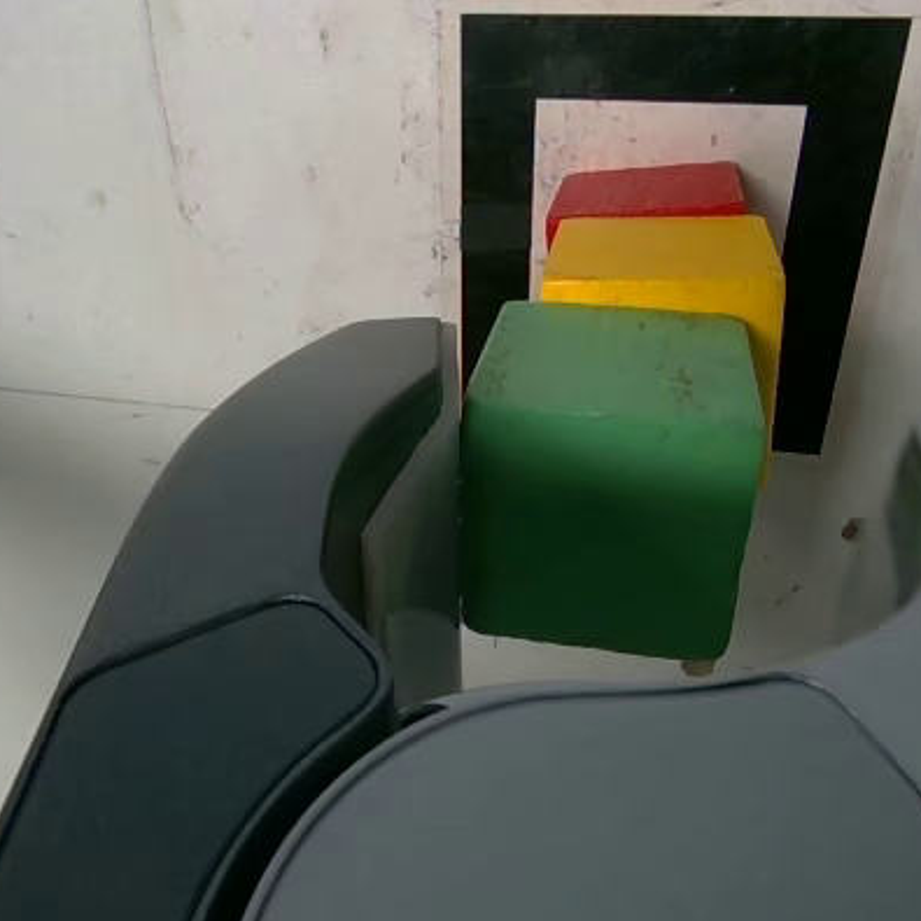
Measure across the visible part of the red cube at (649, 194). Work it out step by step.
Physical size ≈ 4.3 cm
Opposite edges: (549, 211), (742, 180)
Apparent size = √((742 − 549)² + (211 − 180)²) = 195 px
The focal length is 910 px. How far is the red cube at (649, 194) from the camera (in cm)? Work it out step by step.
Distance = focal length × physical size ÷ apparent size = 910 × 4.3 ÷ 195 = 20.1 cm
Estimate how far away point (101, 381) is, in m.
0.280
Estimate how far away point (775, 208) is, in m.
0.212
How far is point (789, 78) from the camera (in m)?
0.198
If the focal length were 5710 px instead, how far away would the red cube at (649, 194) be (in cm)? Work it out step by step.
Distance = focal length × physical size ÷ apparent size = 5710 × 4.3 ÷ 195 = 125.9 cm
